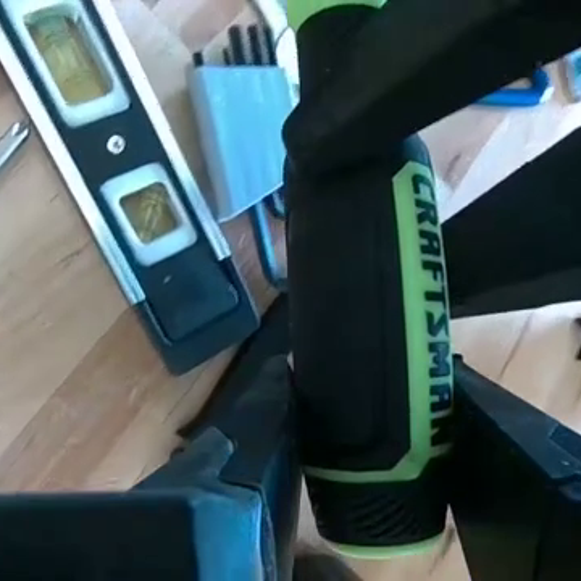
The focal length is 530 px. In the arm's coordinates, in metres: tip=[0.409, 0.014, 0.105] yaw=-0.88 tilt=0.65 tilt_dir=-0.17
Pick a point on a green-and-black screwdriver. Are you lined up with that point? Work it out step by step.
Green-and-black screwdriver: pixel (360, 276)
Where the gripper would land if lowered straight down: (214, 352)
Error right in the picture ≈ -0.020 m, ignoring height (the point only appears right of the landing spot because of the viewpoint)
Error up in the picture ≈ 0.019 m
Picture right, in the arm's axes = (cos(yaw), sin(yaw)) = (cos(-0.88), sin(-0.88)) = (0.637, -0.771)
Picture up, in the arm's axes = (-sin(yaw), cos(yaw)) = (0.771, 0.637)
Move = error right × picture right + error up × picture up = -0.020 × (0.637, -0.771) + 0.019 × (0.771, 0.637) = (0.002, 0.028) m
Goal = tip + move = (0.409, 0.014) + (0.002, 0.028) = (0.411, 0.042) m
Length of the move = √(0.002² + 0.028²) = 0.028 m
Lined up (within 0.02 m)? 0.028 ≥ 0.02, so no
